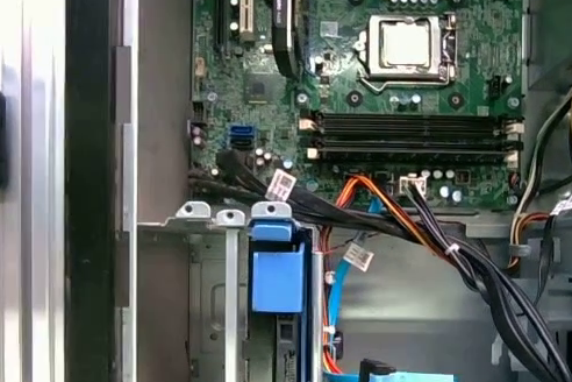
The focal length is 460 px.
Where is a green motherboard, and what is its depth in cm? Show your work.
Pixel: (404, 90)
Opposite edges: (193, 92), (521, 92)
Apparent size = 521 − 193 = 328 px
Physical size ≈ 24.2 cm
Distance = focal length × physical size ÷ apparent size = 460 × 24.2 ÷ 328 = 33.9 cm
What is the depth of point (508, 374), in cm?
35.8
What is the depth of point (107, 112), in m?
0.181
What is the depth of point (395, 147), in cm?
33.0
